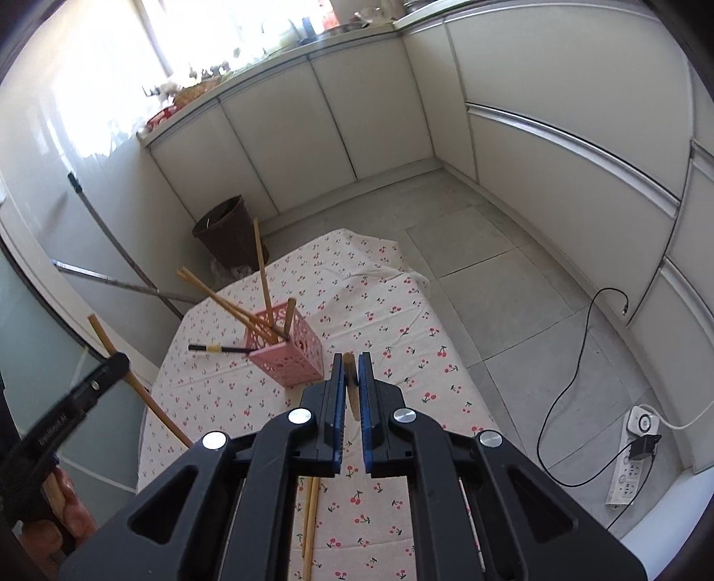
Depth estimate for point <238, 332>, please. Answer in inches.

19.7 in.

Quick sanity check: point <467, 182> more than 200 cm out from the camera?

No.

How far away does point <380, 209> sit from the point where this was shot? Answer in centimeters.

116.2 cm.

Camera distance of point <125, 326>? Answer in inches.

23.4 in.

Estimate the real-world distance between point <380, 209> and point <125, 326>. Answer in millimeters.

1073 mm.

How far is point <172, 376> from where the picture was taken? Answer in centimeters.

49.3 cm.

